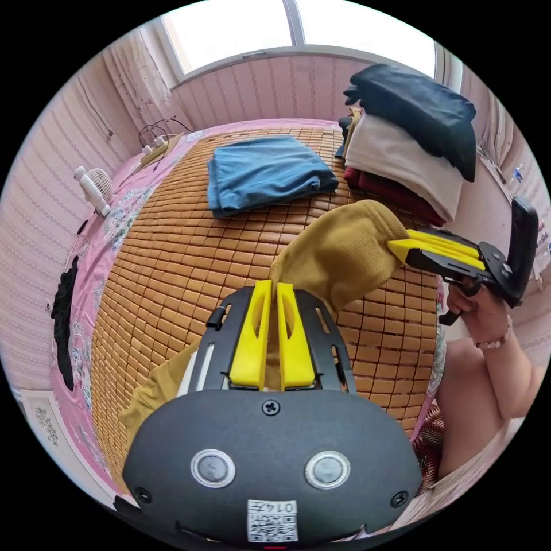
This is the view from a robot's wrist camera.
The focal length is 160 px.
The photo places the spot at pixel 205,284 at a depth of 33 cm.
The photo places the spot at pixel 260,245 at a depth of 34 cm.
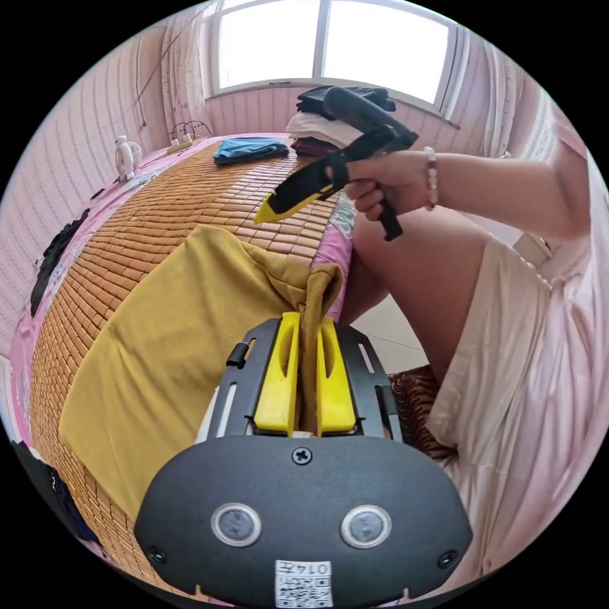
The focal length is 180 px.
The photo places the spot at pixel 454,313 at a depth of 19 cm.
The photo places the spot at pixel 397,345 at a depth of 88 cm.
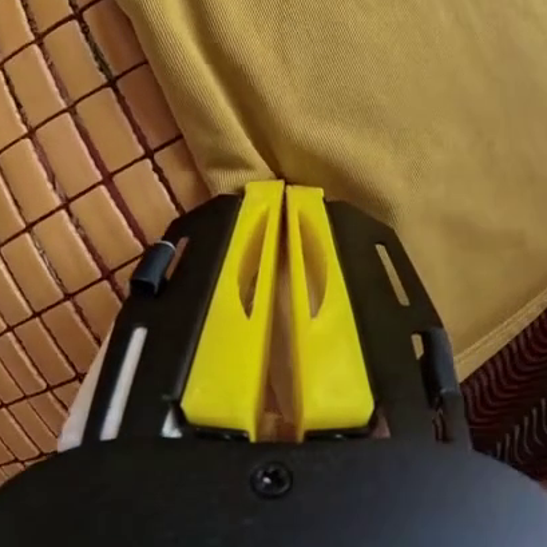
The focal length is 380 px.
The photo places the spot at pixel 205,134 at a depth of 18 cm.
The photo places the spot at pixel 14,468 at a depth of 25 cm.
